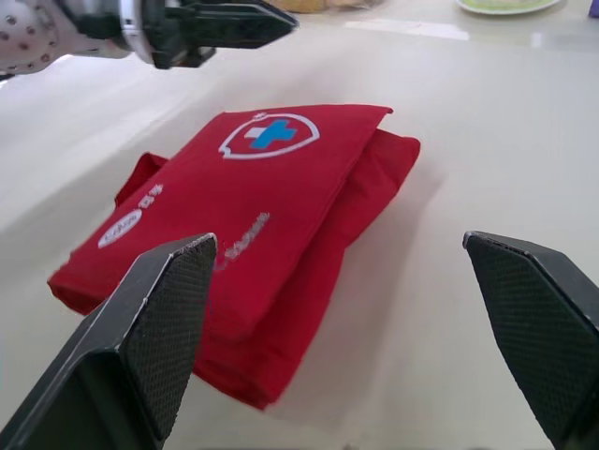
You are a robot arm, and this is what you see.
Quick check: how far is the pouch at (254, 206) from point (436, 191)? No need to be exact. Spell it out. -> twelve centimetres
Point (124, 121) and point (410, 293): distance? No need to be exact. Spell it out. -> thirty-six centimetres
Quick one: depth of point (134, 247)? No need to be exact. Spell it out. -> twenty centimetres
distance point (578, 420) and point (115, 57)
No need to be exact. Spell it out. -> thirty-six centimetres
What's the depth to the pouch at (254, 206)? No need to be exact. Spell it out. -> twenty centimetres
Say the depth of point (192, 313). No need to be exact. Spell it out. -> eight centimetres
